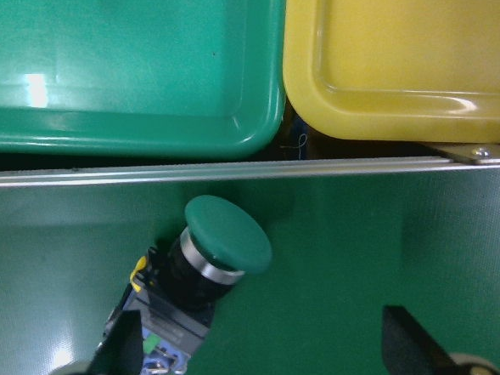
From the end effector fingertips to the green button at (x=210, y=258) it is 0.03 metres.
